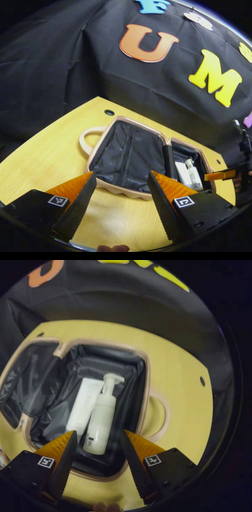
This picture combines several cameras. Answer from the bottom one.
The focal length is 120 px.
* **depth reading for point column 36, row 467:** 4.2 centimeters
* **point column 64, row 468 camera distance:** 6.2 centimeters
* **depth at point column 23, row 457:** 4.6 centimeters
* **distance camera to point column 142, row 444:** 10.9 centimeters
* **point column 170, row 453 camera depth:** 8.1 centimeters
